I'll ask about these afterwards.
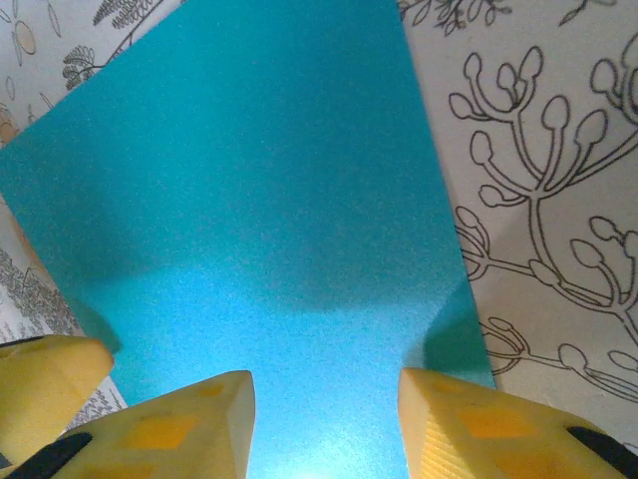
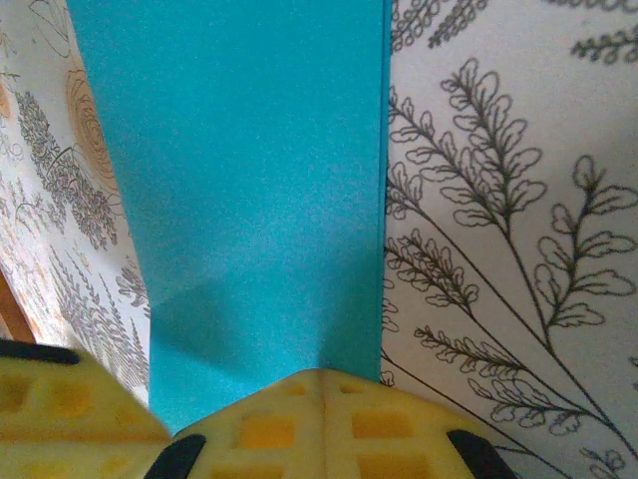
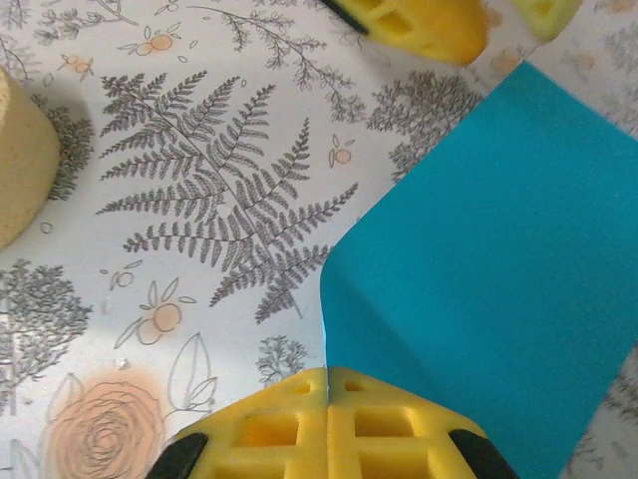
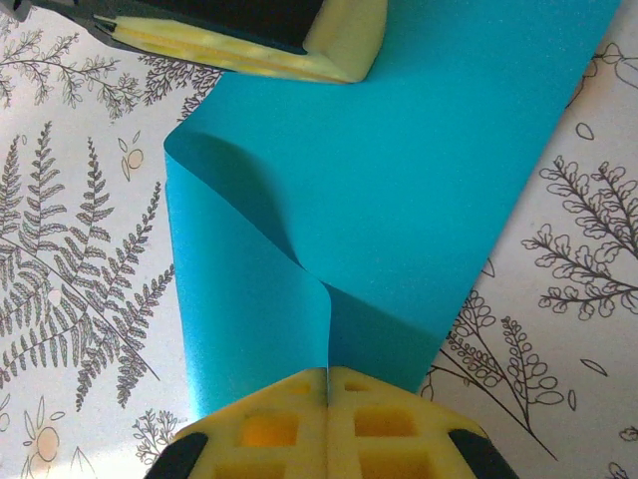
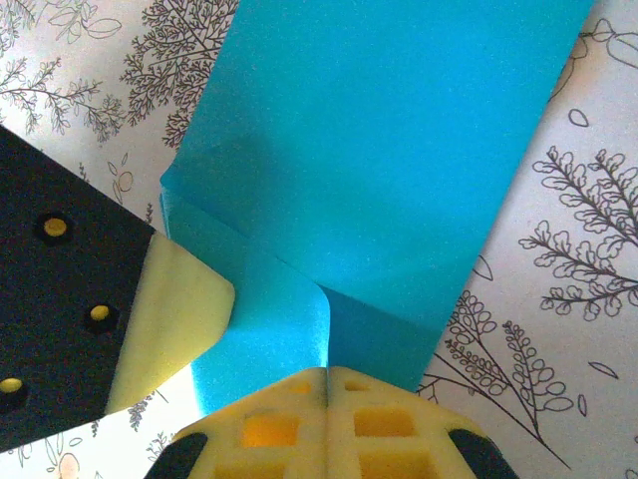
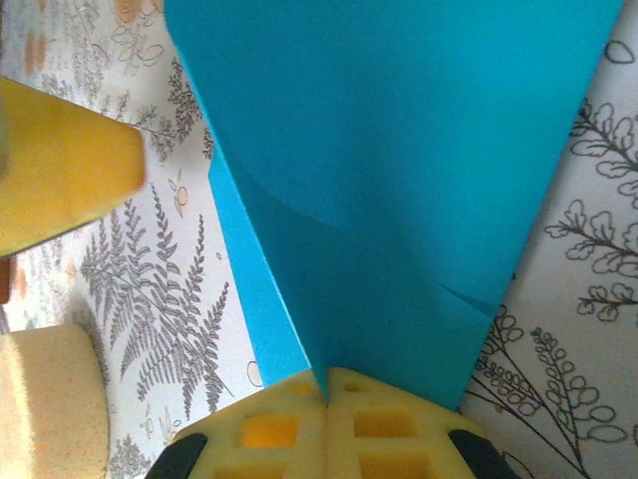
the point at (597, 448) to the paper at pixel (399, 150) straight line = 6.0 centimetres
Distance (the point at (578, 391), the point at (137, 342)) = 17.7 centimetres
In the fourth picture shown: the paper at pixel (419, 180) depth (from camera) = 9.6 centimetres
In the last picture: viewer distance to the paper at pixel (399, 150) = 7.7 centimetres
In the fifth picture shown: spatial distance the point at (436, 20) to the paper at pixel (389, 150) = 3.4 centimetres
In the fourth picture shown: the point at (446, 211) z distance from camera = 9.3 centimetres
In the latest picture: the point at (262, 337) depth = 11.4 centimetres
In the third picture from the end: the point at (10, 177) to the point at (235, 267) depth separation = 5.3 centimetres
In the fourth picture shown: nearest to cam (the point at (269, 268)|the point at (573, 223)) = The point at (573, 223)
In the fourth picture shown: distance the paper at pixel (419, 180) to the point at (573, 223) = 3.5 centimetres
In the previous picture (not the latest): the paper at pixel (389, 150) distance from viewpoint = 9.7 centimetres
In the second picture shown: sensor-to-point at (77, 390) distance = 10.1 centimetres
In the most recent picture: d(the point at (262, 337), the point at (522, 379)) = 7.1 centimetres
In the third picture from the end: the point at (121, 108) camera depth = 14.6 centimetres
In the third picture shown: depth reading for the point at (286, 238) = 16.0 centimetres
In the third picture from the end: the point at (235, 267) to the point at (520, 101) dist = 8.5 centimetres
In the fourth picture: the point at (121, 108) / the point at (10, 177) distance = 6.4 centimetres
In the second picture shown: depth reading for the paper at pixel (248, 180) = 8.4 centimetres
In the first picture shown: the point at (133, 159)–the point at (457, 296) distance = 9.6 centimetres
